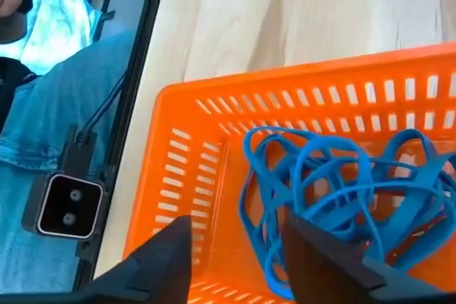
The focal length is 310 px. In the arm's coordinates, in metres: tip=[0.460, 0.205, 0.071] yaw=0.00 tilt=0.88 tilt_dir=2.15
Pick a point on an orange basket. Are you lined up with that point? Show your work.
Orange basket: pixel (435, 90)
Going straight down, the gripper lands at: (304, 246)
Gap right in the image ~ 0.067 m
Gap up in the image ~ 0.051 m
Image right, in the arm's axes = (cos(yaw), sin(yaw)) = (cos(0.00), sin(0.00)) = (1.000, 0.000)
Image up, in the arm's axes = (-sin(yaw), cos(yaw)) = (0.000, 1.000)
Move = gap right * image right + gap up * image up = 0.067 * (1.000, 0.000) + 0.051 * (0.000, 1.000) = (0.067, 0.051) m
Target = tip + move = (0.460, 0.205) + (0.067, 0.051) = (0.527, 0.256) m
Distance to move = sqrt(0.067**2 + 0.051**2) = 0.084 m
Lined up (within 0.02 m)? 0.084 >= 0.02, so no
